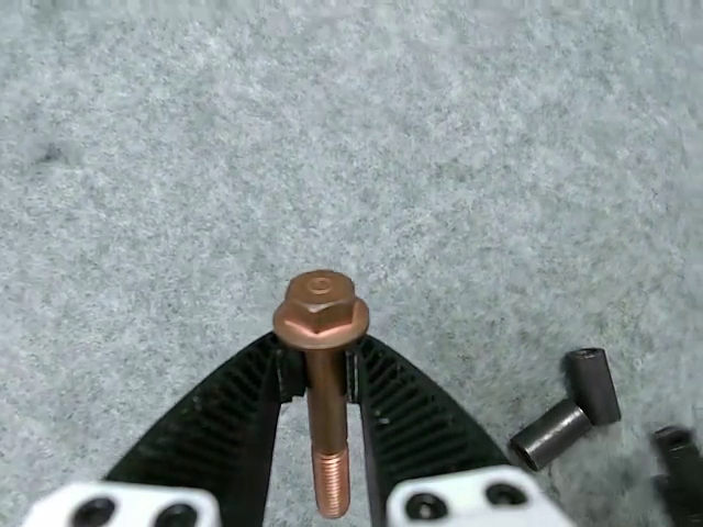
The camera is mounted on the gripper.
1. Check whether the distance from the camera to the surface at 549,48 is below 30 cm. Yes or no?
Yes
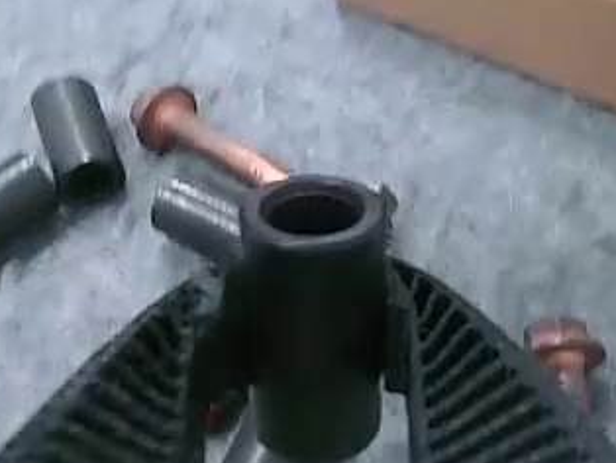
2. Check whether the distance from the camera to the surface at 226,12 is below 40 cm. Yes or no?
Yes
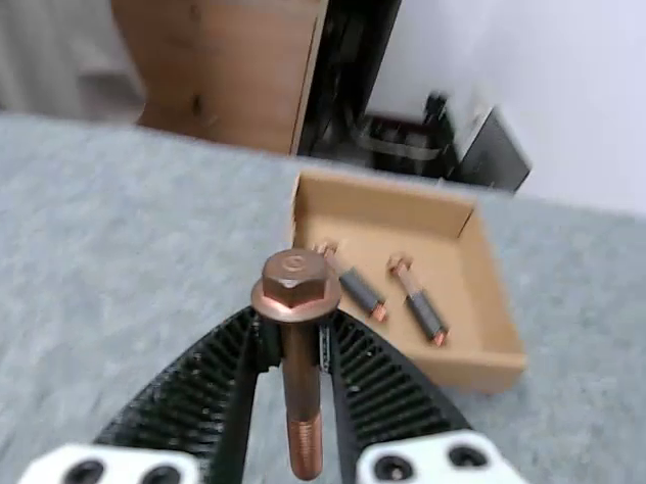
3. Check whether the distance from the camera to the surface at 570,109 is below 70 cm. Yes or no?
No
